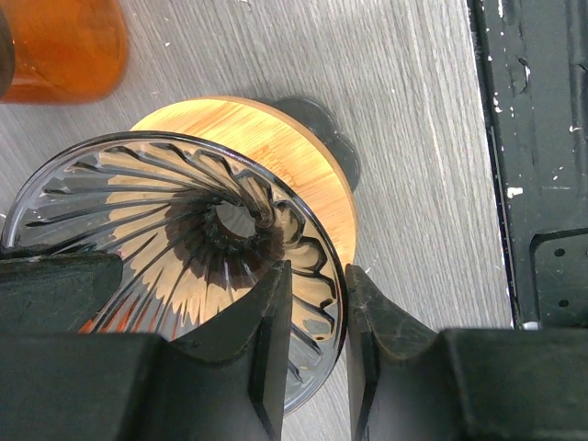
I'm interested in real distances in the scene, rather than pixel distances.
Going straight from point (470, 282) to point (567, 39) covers 16 cm.
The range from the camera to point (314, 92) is 24 cm.
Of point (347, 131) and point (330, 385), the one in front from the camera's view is point (347, 131).
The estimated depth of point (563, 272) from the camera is 24 cm.
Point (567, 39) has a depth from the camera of 20 cm.
